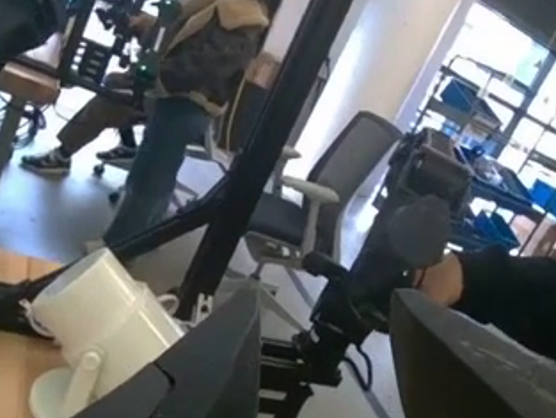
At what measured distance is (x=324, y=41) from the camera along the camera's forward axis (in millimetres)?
638

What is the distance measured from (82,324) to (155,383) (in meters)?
0.503

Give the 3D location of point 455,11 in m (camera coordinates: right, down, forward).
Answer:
(1.378, -1.531, 4.456)

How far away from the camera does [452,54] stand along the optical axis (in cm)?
486.0

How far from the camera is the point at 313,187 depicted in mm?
2355

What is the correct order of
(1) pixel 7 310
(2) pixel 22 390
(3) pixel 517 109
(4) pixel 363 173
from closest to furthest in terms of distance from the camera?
1. (2) pixel 22 390
2. (1) pixel 7 310
3. (4) pixel 363 173
4. (3) pixel 517 109

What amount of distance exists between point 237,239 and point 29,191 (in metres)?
2.430

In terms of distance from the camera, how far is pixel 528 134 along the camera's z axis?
5068mm

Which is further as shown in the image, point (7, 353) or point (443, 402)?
point (7, 353)

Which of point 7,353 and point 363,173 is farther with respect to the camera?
point 363,173

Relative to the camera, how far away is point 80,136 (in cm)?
300.8

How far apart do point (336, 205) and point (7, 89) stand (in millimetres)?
1351

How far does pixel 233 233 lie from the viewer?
2.309ft

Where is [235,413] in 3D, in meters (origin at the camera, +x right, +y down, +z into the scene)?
(-0.006, 0.027, 0.075)

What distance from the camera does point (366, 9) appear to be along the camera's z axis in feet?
14.606

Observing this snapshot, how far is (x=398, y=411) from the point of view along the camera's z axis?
2650mm

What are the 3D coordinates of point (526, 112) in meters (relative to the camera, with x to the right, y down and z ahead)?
(2.164, -0.836, 4.993)

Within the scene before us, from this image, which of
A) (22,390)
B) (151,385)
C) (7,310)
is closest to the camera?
(151,385)

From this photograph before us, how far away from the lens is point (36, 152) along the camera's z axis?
3137 mm

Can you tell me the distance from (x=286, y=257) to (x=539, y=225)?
129.10 inches

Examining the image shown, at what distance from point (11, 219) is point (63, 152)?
69.2 cm

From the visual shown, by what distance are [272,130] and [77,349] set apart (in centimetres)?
31.3
